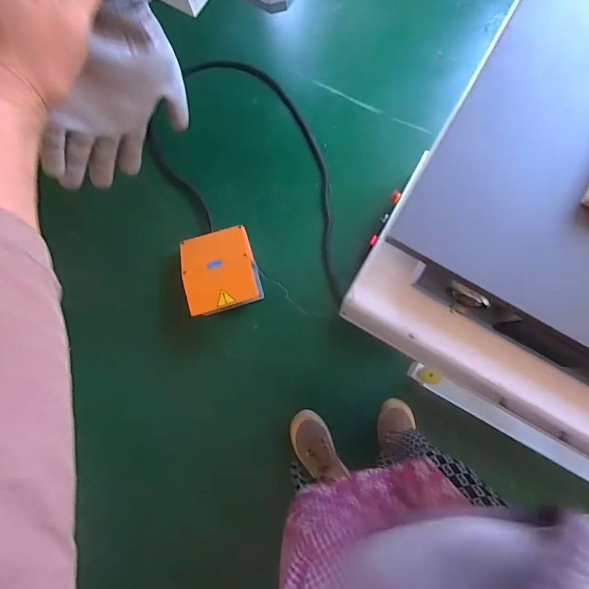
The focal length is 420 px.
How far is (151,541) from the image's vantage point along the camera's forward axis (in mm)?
1100

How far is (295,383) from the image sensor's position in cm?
125.8

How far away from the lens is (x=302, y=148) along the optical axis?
124.4 cm

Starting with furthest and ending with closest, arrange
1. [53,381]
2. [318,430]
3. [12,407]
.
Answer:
[318,430] → [53,381] → [12,407]

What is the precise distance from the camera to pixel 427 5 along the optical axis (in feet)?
4.271

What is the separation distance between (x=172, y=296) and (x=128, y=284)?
147 mm

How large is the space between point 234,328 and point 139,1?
0.981 metres

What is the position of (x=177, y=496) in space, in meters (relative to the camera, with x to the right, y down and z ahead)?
(-0.301, 0.532, 1.147)

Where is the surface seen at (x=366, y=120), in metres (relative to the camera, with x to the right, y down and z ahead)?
(0.224, -0.535, 1.249)

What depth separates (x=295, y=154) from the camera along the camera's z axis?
124.9 cm

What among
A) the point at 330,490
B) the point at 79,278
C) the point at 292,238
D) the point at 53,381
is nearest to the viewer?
the point at 53,381

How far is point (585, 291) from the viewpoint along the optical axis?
0.343m

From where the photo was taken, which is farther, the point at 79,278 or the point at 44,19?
the point at 79,278

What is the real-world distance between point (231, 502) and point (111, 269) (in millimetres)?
713

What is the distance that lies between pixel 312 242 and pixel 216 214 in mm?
287

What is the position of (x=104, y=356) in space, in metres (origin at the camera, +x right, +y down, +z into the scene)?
(-0.431, 0.141, 1.009)

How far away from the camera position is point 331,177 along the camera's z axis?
121.6 centimetres

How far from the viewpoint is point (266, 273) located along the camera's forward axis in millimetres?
1192

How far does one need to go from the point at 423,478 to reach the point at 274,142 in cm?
103.4

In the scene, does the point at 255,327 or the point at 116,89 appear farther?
the point at 255,327

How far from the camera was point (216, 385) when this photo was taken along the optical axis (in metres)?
1.234

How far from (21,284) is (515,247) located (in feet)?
1.177

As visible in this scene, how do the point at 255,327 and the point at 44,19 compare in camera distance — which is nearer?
the point at 44,19
